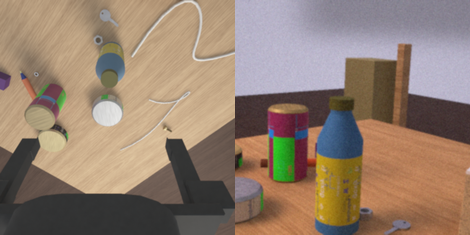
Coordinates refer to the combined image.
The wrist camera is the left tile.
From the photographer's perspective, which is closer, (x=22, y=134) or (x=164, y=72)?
(x=164, y=72)

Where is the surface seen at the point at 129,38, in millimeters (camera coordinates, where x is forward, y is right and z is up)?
(463, 28, 183)

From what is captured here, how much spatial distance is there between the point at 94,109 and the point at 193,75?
0.881 feet

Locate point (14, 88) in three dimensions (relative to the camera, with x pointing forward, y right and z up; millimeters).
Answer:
(530, -271, 77)

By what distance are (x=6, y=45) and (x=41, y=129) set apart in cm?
21.6

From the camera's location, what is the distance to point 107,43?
454mm

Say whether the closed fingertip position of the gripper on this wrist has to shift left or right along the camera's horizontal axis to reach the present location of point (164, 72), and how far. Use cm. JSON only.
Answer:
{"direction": "right", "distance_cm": 13.0}

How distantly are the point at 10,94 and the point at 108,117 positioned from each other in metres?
0.270

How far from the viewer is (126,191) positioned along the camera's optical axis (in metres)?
0.750

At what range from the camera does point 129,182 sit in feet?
2.372

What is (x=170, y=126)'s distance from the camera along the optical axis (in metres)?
0.593

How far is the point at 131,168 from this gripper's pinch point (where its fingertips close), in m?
0.560

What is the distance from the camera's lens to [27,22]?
17.55 inches

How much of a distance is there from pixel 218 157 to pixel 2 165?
1.625 metres

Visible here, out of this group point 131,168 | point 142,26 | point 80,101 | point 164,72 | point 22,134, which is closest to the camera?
point 142,26

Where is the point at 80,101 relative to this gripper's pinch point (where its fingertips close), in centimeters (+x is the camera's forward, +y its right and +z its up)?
(39.7, -9.2, 6.3)

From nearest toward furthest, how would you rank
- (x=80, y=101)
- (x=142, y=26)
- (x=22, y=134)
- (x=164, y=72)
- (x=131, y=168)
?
(x=142, y=26), (x=164, y=72), (x=80, y=101), (x=22, y=134), (x=131, y=168)

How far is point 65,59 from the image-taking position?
0.490 m

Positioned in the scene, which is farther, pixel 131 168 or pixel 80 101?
pixel 131 168

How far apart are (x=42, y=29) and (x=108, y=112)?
24.9 cm

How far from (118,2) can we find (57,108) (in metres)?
0.265

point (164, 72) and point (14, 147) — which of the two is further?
point (14, 147)

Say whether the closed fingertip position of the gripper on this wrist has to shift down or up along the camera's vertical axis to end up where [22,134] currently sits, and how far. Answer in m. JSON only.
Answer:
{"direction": "down", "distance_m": 0.033}

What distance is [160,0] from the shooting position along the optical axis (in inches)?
16.66

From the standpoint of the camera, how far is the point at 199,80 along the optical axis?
51.7 centimetres

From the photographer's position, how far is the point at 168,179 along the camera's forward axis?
63.31 inches

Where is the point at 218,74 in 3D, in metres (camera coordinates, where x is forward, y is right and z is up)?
(0.508, 0.254, 0.109)
